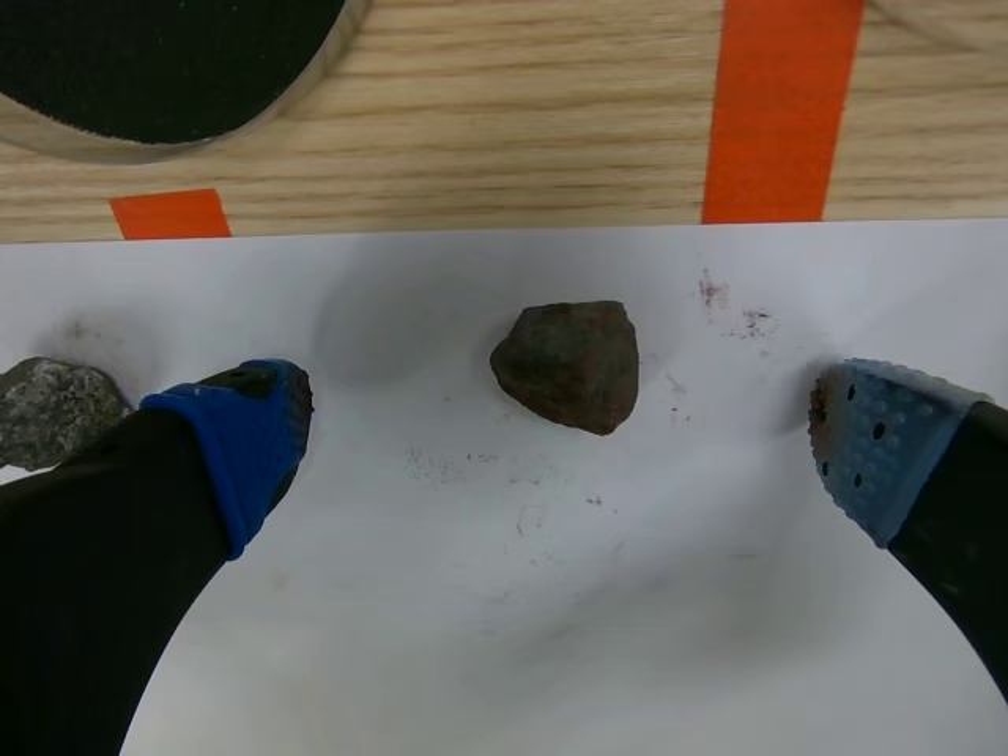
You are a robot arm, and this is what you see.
Input: I need the width of the grey mineral at <569, 361>. Answer in a sentence.
Output: The width of the grey mineral at <569, 361> is 1.0in.
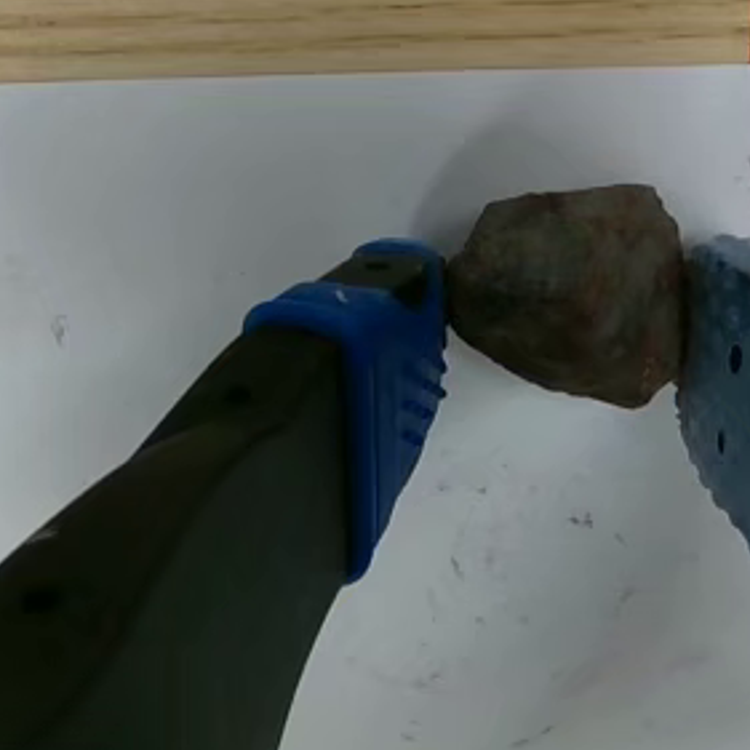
Input: I need the width of the grey stone at <567, 278>. Answer in a sentence.
Output: The width of the grey stone at <567, 278> is 1.1in.
